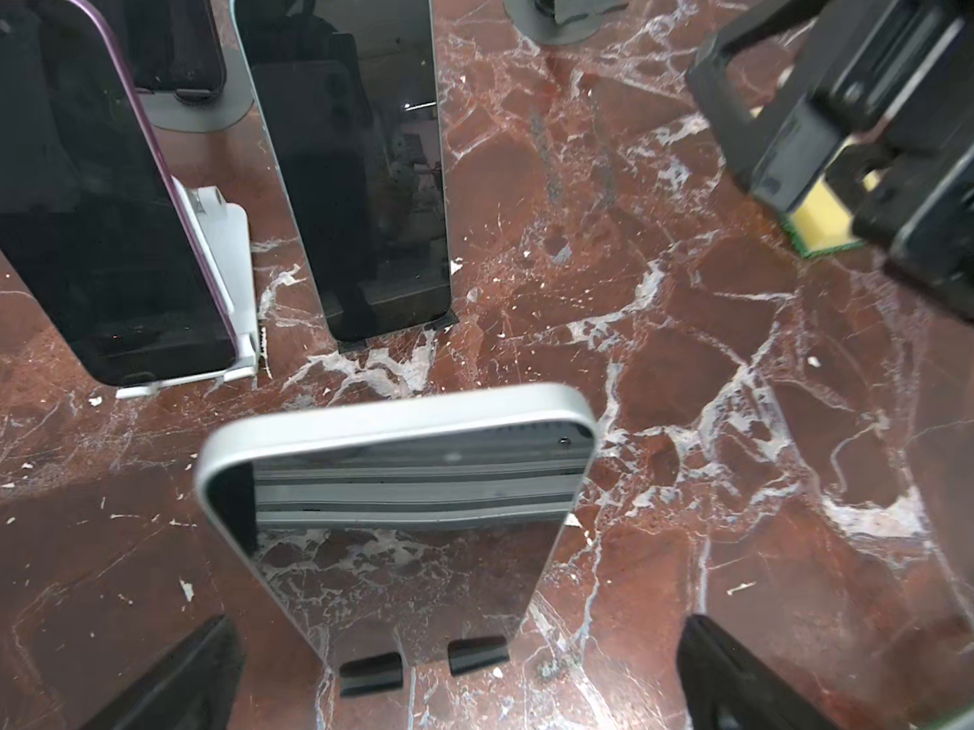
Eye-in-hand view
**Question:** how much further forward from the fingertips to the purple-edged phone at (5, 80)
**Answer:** about 116 mm

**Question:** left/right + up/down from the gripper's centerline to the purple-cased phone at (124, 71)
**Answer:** 115 mm left, then 111 mm up

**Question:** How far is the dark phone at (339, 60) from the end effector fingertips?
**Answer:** about 188 mm

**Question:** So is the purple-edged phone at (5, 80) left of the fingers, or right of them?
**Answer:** left

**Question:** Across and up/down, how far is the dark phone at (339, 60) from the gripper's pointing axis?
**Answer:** 42 mm left, then 117 mm up

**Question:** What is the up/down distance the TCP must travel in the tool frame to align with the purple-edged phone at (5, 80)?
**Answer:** 108 mm up

